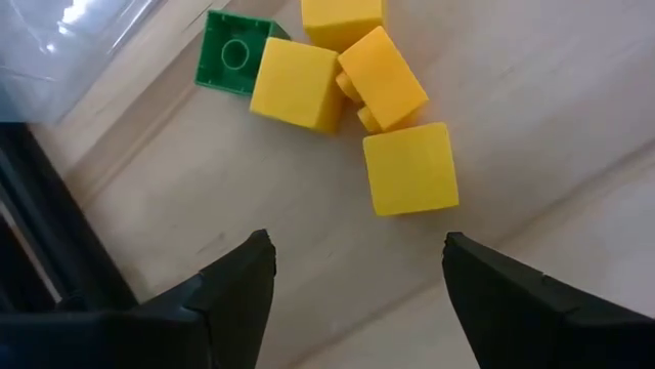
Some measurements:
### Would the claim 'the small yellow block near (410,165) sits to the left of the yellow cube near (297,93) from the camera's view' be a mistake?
Yes.

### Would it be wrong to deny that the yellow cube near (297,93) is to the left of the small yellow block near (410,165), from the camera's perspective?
Yes.

